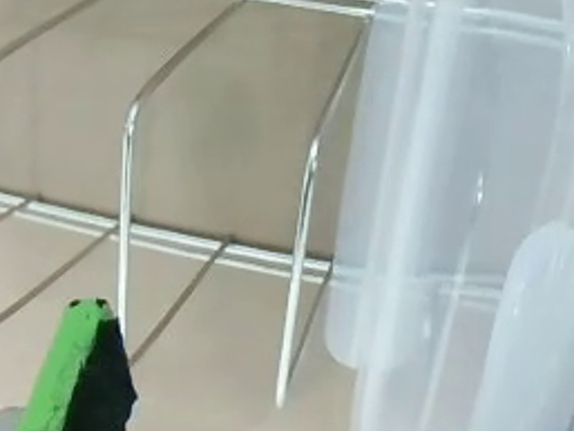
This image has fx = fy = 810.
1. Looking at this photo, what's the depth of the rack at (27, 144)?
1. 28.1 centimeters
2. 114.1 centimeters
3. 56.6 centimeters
1
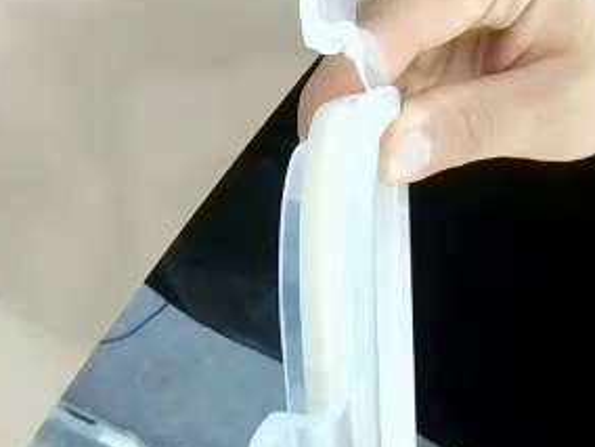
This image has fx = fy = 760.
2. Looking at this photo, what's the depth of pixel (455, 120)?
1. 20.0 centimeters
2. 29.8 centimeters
1
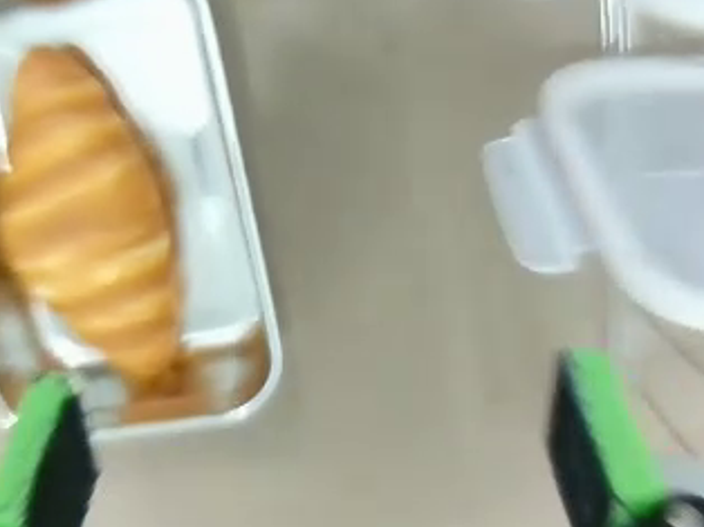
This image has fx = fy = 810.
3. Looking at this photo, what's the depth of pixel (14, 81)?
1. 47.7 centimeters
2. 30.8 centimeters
2
